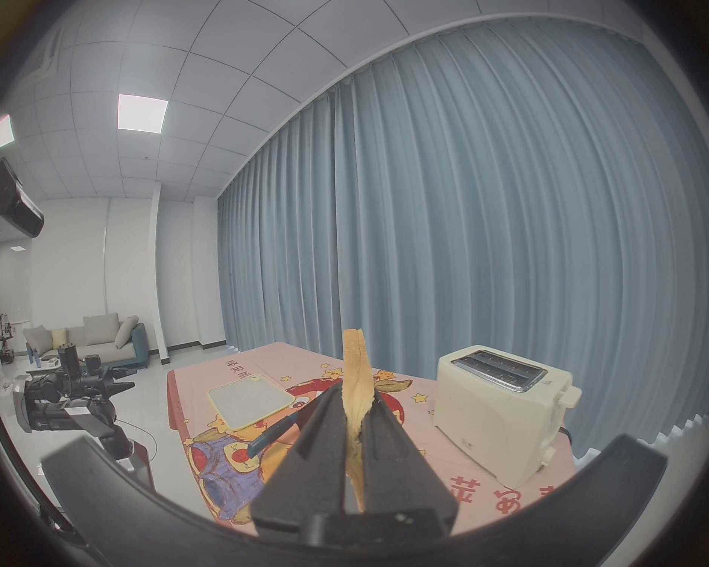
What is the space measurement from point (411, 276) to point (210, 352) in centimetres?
343.0

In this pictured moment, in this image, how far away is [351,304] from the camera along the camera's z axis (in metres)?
1.31

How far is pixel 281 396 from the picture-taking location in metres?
0.50

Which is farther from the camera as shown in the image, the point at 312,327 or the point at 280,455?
the point at 312,327

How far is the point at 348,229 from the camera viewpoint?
130.2 centimetres

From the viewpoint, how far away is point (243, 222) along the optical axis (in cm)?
237.6

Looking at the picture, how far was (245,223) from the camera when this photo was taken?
2334 millimetres

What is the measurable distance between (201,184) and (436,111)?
12.015 ft

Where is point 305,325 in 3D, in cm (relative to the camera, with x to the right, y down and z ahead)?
(-42.1, 36.5, 163.7)

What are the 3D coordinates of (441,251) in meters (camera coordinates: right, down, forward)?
(0.449, -0.166, 0.949)

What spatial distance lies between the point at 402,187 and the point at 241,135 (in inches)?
87.21

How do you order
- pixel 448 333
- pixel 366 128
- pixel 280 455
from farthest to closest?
pixel 366 128, pixel 448 333, pixel 280 455

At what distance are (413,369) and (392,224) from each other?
873mm

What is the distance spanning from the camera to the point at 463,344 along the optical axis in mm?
891

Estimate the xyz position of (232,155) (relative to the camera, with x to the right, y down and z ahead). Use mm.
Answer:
(-1709, -1799, 2165)

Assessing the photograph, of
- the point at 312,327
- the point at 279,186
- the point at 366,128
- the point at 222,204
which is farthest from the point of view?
the point at 222,204

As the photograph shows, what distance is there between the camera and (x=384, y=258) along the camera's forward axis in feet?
3.96

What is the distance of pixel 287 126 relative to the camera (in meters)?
1.76

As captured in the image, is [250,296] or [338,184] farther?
[250,296]

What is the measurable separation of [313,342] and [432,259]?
1166mm

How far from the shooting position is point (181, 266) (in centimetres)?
290.6

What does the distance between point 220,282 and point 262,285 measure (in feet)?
5.64

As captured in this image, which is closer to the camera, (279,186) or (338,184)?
(338,184)
